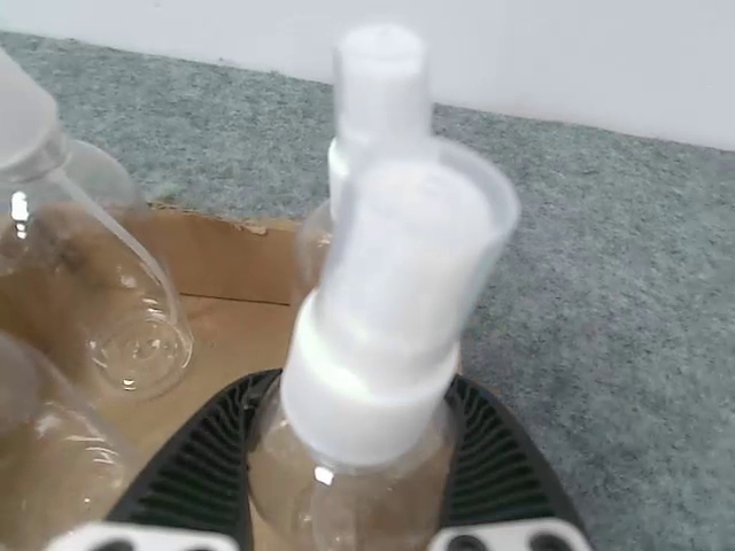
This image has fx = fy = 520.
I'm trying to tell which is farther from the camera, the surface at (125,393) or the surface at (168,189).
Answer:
the surface at (168,189)
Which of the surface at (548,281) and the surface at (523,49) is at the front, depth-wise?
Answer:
the surface at (548,281)
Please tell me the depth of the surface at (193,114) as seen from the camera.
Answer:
29.8 cm
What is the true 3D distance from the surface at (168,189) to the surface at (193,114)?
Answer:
5.8 cm
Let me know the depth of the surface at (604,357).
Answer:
22.0 cm
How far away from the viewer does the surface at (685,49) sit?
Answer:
27.3 cm
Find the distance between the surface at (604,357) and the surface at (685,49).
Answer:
17.5 cm
